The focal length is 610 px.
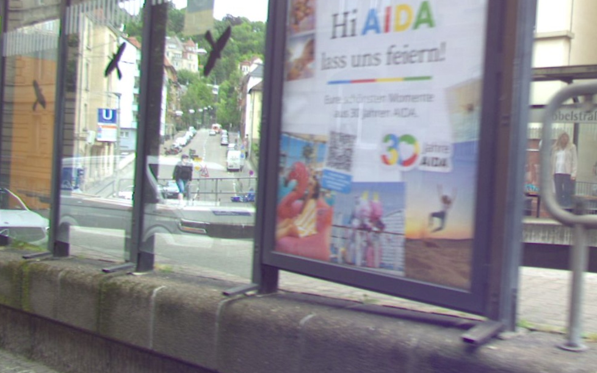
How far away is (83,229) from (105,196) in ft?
12.8

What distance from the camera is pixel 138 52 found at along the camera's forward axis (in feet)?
12.9

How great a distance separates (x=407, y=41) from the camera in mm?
2485

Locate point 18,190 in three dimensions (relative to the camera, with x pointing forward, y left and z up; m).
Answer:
(5.87, 2.41, -0.03)

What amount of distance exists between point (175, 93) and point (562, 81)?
49.6ft

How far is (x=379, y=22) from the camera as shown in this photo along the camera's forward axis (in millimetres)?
2575

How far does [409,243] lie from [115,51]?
9.72 meters

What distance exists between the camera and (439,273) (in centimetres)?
1234

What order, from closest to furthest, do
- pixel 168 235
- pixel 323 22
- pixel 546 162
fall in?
1. pixel 546 162
2. pixel 323 22
3. pixel 168 235

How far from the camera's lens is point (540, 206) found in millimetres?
2076

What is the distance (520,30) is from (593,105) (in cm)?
36

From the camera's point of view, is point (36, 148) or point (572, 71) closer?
point (572, 71)

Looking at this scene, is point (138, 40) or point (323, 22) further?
point (138, 40)

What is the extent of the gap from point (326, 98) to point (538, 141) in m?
1.17

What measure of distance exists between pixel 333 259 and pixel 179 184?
7.88m

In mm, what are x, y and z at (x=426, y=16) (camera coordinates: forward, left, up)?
(2411, -518, 669)

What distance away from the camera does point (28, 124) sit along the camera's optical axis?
6.04 m

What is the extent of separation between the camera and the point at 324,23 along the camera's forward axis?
113 inches

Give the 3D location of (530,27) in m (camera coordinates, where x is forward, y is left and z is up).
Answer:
(2.00, -0.80, 0.54)

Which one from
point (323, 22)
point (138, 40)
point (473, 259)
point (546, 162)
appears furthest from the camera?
point (473, 259)

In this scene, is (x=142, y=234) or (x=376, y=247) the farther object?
(x=376, y=247)

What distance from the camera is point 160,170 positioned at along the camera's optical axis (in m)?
4.06

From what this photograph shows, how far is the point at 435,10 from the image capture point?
2381mm
